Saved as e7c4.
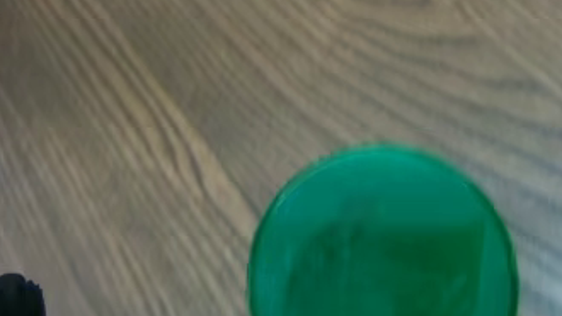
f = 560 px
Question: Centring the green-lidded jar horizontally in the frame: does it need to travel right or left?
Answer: Left.

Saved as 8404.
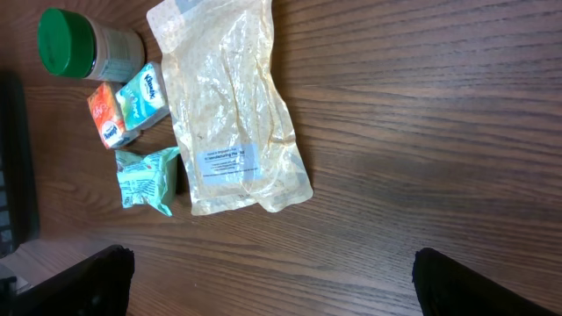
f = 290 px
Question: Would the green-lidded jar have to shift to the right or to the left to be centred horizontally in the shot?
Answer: Right.

